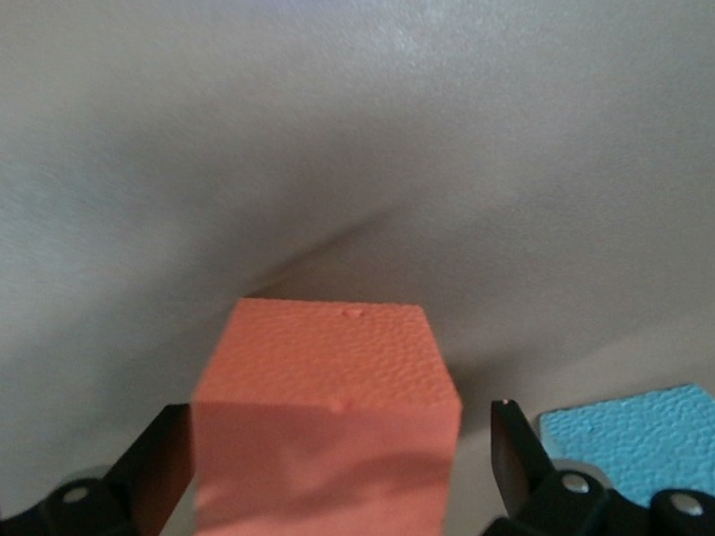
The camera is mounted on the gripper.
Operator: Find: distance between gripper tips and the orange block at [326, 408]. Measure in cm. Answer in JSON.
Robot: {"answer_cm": 6.0}
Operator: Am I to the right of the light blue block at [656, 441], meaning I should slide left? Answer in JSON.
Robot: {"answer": false}
